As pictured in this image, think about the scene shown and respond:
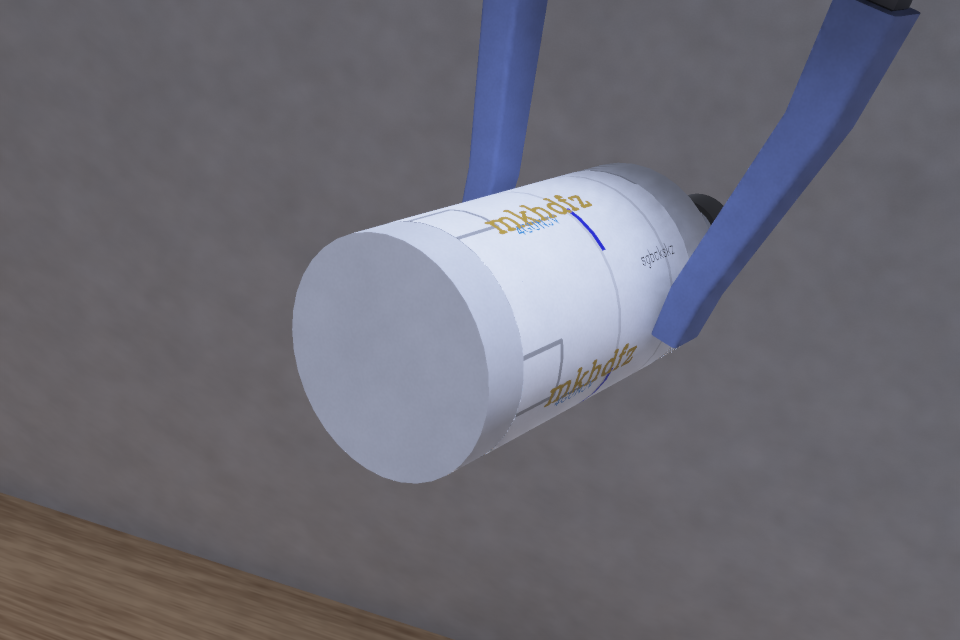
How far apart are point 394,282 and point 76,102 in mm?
617

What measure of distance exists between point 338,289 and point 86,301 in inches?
31.97

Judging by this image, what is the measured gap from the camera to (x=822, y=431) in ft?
2.56

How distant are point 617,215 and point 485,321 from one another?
0.262 ft

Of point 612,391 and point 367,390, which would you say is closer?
point 367,390

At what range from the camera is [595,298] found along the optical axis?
1.088 feet

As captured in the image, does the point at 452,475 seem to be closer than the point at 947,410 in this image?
No

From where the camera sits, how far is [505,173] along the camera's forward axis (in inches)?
15.19

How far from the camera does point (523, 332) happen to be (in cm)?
30.5

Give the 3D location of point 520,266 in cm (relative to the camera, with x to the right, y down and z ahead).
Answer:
(1.1, -1.4, 31.3)

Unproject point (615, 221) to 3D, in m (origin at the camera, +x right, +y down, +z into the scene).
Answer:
(0.040, -0.029, 0.354)

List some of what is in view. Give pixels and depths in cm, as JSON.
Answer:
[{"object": "bottle", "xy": [489, 314], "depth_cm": 29.7}]

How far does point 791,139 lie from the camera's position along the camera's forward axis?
12.45 inches

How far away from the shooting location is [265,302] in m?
0.94

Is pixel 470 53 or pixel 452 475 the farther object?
pixel 452 475

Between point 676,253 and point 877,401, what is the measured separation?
16.48 inches

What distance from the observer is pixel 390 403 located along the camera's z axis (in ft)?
1.04

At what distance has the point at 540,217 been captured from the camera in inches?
13.20
